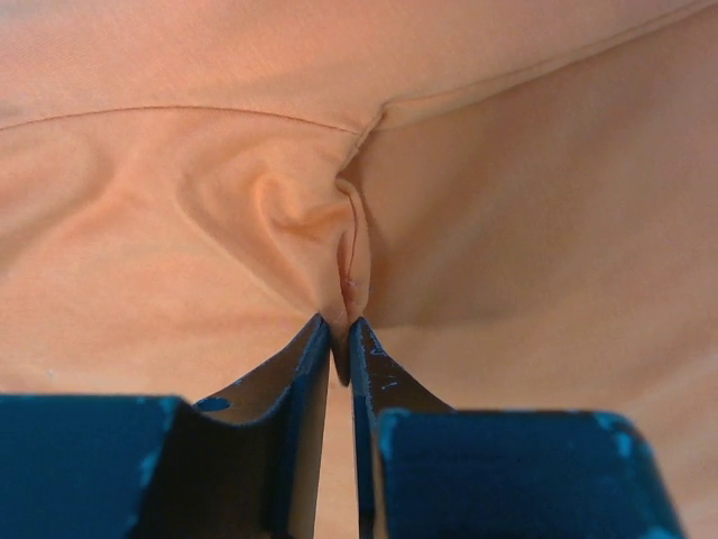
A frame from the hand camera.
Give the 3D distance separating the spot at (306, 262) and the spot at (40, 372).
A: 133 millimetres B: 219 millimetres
A
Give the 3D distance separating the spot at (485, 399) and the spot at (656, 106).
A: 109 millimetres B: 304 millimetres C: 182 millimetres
A
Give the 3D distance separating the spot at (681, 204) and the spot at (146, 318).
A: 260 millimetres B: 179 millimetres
B
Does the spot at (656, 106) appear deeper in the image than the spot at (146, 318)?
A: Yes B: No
B
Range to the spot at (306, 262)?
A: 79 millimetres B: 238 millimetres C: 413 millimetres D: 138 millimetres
D
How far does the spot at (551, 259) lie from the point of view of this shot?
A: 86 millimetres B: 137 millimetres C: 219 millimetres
B
